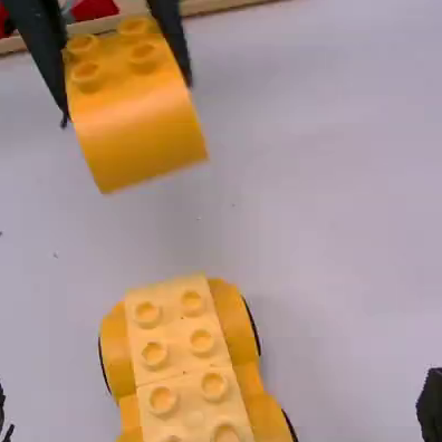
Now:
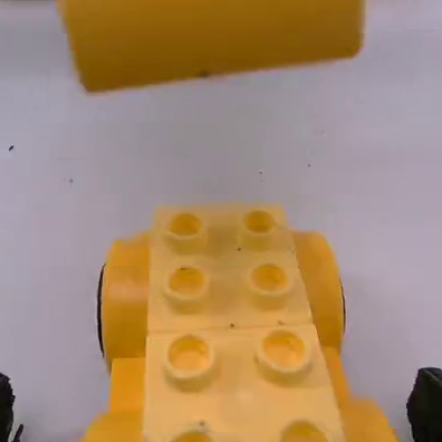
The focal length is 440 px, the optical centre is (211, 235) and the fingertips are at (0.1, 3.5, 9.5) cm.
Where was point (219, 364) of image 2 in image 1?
[178, 400]
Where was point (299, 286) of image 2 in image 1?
[219, 339]
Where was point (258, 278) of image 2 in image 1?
[194, 341]
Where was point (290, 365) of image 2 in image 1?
[217, 392]
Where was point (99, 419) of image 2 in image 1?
[119, 438]
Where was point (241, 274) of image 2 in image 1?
[184, 338]
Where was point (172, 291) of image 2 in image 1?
[145, 360]
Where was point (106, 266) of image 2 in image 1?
[101, 337]
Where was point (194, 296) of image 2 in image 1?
[158, 360]
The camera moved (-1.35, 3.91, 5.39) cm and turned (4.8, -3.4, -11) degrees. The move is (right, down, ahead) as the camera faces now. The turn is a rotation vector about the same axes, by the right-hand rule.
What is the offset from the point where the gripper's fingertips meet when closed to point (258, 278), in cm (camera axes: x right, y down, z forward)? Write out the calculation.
Same point in image 1: (194, 341)
Lens distortion: small
Without the rotation = (194, 341) rotated by (-4.8, 3.4, 11) degrees = (196, 378)
Disparity in y = 378 - 278 = 100 px
Pixels from centre = 378 - 235 = 143 px
Depth = (focal length * move down - pixels from centre * move ahead) / disparity = (440 * 3.91 - 143 * 5.39) / 100 = (1720.4 - 770.77) / 100 = 949.63 / 100 = 9.5 cm
Right of the camera = (x - centre x) * depth / focal length = (258 - 211) * 9.5 / 440 = 1.0 cm
Down from the camera = (y - centre y) * depth / focal length = (278 - 235) * 9.5 / 440 = 0.9 cm
Offset = (right, down, depth) - fingertips = (1.0, 0.9, 9.5) - (0.1, 3.5, 9.5) = (0.9, -2.6, 0.0) cm
Between the fingers? no
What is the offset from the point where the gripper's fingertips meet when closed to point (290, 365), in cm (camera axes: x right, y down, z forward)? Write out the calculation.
Same point in image 1: (217, 392)
Lens distortion: small
Without the rotation = (217, 392) rotated by (-4.8, 3.4, 11) degrees = (209, 436)
Disparity in x = 209 - 290 = -81 px
Pixels from centre = 209 - 211 = -2 px
Depth = (focal length * move right - pixels from centre * move ahead) / disparity = (440 * (-1.35) - (-2) * 5.39) / (-81) = (-594 - (-10.78)) / (-81) = -583.22 / (-81) = 7.2 cm
Right of the camera = (x - centre x) * depth / focal length = (290 - 211) * 7.2 / 440 = 1.3 cm
Down from the camera = (y - centre y) * depth / focal length = (365 - 235) * 7.2 / 440 = 2.1 cm
Offset = (right, down, depth) - fingertips = (1.3, 2.1, 7.2) - (0.1, 3.5, 9.5) = (1.2, -1.4, -2.3) cm
Between the fingers? no
